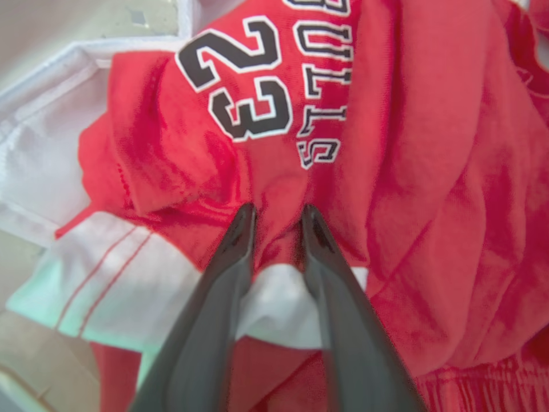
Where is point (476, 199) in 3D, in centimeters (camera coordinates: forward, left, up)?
(9.5, -7.0, 0.2)

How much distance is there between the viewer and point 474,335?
100mm

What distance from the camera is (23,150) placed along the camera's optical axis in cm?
8.4

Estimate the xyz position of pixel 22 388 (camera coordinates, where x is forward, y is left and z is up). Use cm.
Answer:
(8.2, 7.9, -5.8)

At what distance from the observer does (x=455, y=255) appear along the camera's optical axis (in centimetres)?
9.3

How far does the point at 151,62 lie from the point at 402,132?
0.082 metres

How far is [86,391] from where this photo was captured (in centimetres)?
9.7

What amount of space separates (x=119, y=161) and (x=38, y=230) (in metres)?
0.045

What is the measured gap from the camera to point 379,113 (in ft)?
0.282

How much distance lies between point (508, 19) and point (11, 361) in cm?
22.4

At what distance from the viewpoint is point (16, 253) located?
9.2cm

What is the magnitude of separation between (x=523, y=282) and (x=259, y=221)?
0.322 feet

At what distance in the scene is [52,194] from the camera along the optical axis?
9.5cm

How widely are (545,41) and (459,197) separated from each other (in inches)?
3.54

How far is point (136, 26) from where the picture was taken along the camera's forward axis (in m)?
0.089

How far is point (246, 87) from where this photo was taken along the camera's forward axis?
86 millimetres

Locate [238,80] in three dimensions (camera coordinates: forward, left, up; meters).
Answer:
(0.085, 0.011, 0.039)
